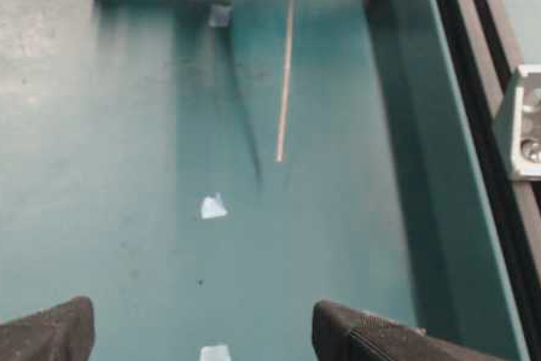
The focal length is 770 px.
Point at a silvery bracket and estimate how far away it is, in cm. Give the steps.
Position in the image: (534, 114)
Endpoints: (529, 180), (536, 64)
Size in pixels = √((536 − 529)² + (180 − 64)²) = 116 px
Physical size ≈ 3.8 cm
Depth = focal length × physical size ÷ size in pixels = 770 × 3.8 ÷ 116 = 25.2 cm
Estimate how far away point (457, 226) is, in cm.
29.5
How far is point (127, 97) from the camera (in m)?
0.337
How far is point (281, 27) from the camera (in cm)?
36.8
